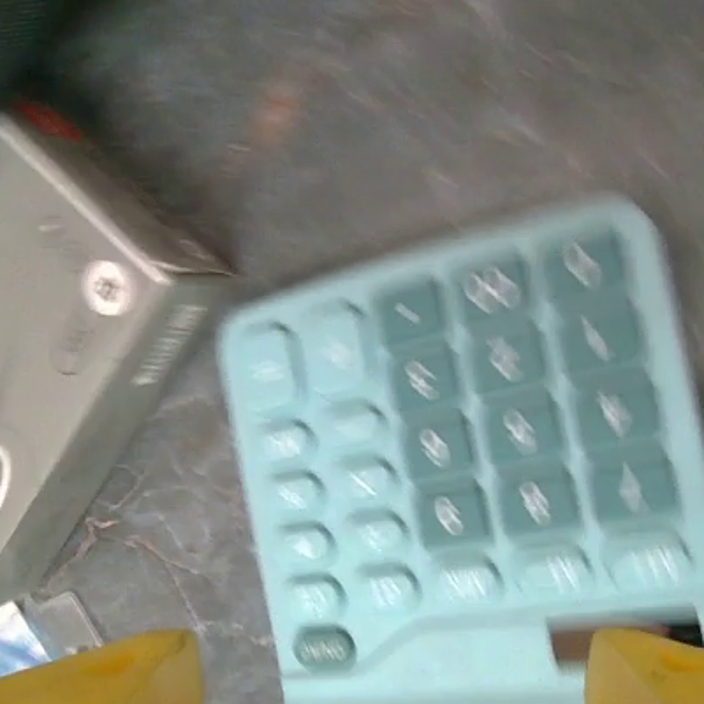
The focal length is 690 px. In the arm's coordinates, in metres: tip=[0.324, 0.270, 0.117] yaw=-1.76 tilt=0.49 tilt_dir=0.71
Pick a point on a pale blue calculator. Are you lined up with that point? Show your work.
Pale blue calculator: at (490, 497)
Going straight down, the gripper lands at: (517, 505)
Offset right in the image ≈ -0.007 m
Offset up in the image ≈ 0.001 m
Image right, in the arm's axes = (cos(yaw), sin(yaw)) = (cos(-1.76), sin(-1.76)) = (-0.188, -0.982)
Image up, in the arm's axes = (-sin(yaw), cos(yaw)) = (0.982, -0.188)
Move = offset right × image right + offset up × image up = -0.007 × (-0.188, -0.982) + 0.001 × (0.982, -0.188) = (0.002, 0.007) m
Target = tip + move = (0.324, 0.270) + (0.002, 0.007) = (0.326, 0.277) m
Distance to move = √(0.002² + 0.007²) = 0.007 m
Lined up (within 0.02 m)? 0.007 < 0.02, so yes
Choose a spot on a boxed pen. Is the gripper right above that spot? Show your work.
Boxed pen: at (14, 338)
Going straight down, the gripper lands at: (517, 505)
Offset right in the image ≈ -0.140 m
Offset up in the image ≈ 0.037 m
Image right, in the arm's axes = (cos(yaw), sin(yaw)) = (cos(-1.76), sin(-1.76)) = (-0.188, -0.982)
Image up, in the arm's axes = (-sin(yaw), cos(yaw)) = (0.982, -0.188)
Move = offset right × image right + offset up × image up = -0.140 × (-0.188, -0.982) + 0.037 × (0.982, -0.188) = (0.063, 0.131) m
Target = tip + move = (0.324, 0.270) + (0.063, 0.131) = (0.387, 0.401) m
Distance to move = √(0.063² + 0.131²) = 0.145 m
Lined up (within 0.02 m)? 0.145 ≥ 0.02, so no
